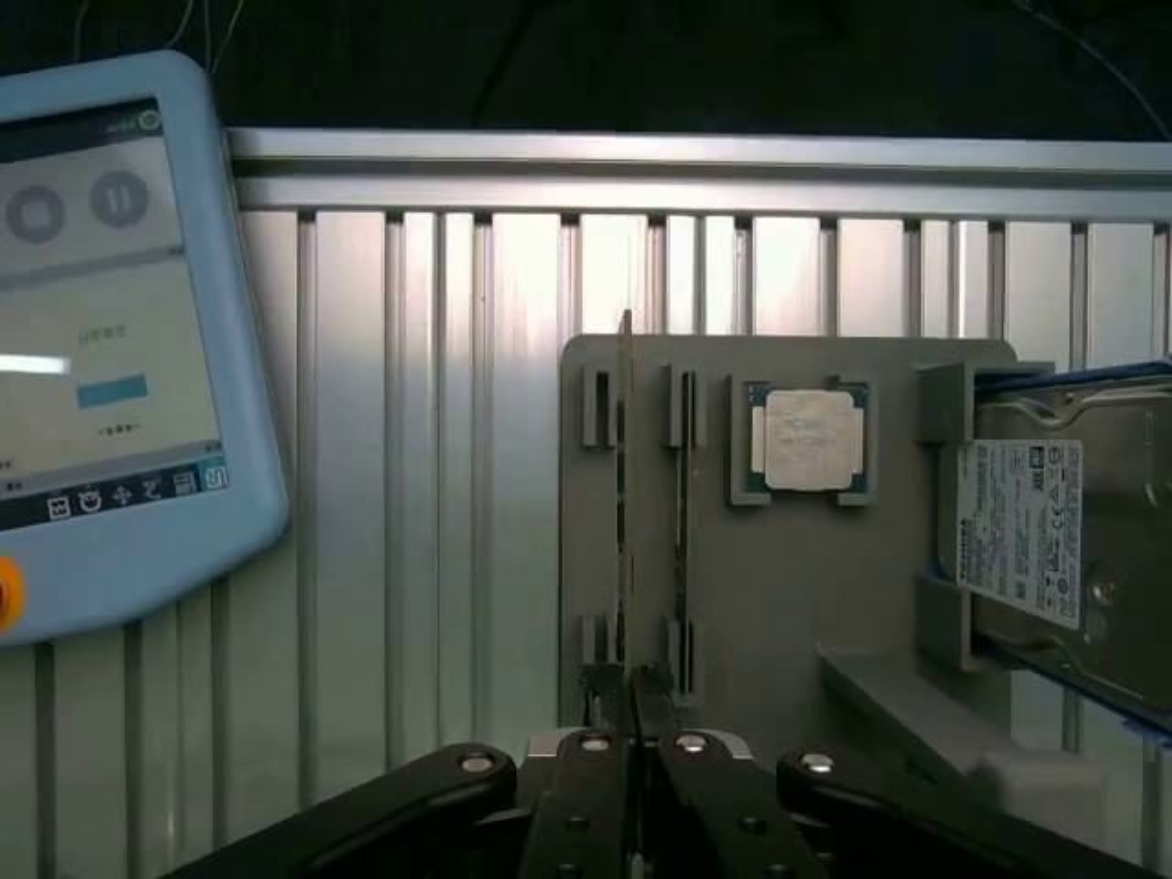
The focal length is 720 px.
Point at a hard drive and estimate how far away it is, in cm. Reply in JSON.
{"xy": [1063, 531], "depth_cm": 23.7}
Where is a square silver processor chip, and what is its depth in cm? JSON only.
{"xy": [810, 440], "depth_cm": 31.1}
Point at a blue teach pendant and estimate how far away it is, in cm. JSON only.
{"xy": [110, 348], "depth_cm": 29.3}
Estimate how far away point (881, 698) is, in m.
0.27
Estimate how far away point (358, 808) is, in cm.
8.9
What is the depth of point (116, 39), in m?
1.16
